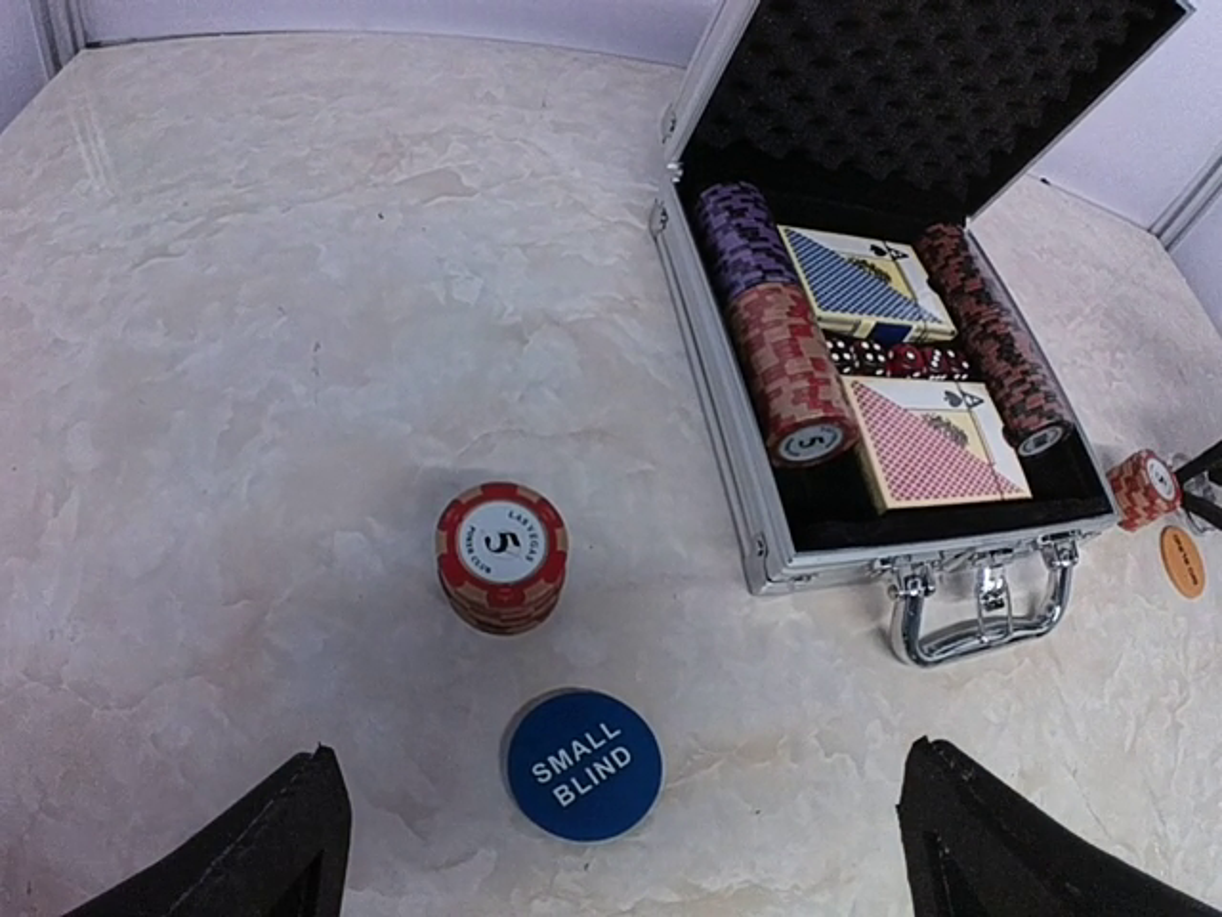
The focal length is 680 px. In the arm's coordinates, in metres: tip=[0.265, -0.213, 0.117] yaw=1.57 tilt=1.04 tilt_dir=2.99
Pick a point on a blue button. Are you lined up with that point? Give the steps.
Blue button: at (583, 759)
Spot straight below the gripper: (530, 815)
Offset right in the image ≈ 0.016 m
Offset up in the image ≈ 0.018 m
Image right, in the arm's axes = (cos(yaw), sin(yaw)) = (cos(1.57), sin(1.57)) = (0.001, 1.000)
Image up, in the arm's axes = (-sin(yaw), cos(yaw)) = (-1.000, 0.001)
Move = offset right · image right + offset up · image up = 0.016 · (0.001, 1.000) + 0.018 · (-1.000, 0.001) = (-0.018, 0.016) m
Goal = tip + move = (0.265, -0.213) + (-0.018, 0.016) = (0.247, -0.197) m
Length of the move = √((-0.018)² + 0.016²) = 0.024 m
Lined up (within 0.02 m)? 0.024 ≥ 0.02, so no
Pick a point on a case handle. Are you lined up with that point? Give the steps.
Case handle: at (995, 629)
Spot straight below the gripper: (530, 815)
Offset right in the image ≈ 0.186 m
Offset up in the image ≈ 0.060 m
Image right, in the arm's axes = (cos(yaw), sin(yaw)) = (cos(1.57), sin(1.57)) = (0.001, 1.000)
Image up, in the arm's axes = (-sin(yaw), cos(yaw)) = (-1.000, 0.001)
Move = offset right · image right + offset up · image up = 0.186 · (0.001, 1.000) + 0.060 · (-1.000, 0.001) = (-0.060, 0.186) m
Goal = tip + move = (0.265, -0.213) + (-0.060, 0.186) = (0.205, -0.027) m
Length of the move = √((-0.060)² + 0.186²) = 0.195 m
Lined up (within 0.02 m)? 0.195 ≥ 0.02, so no
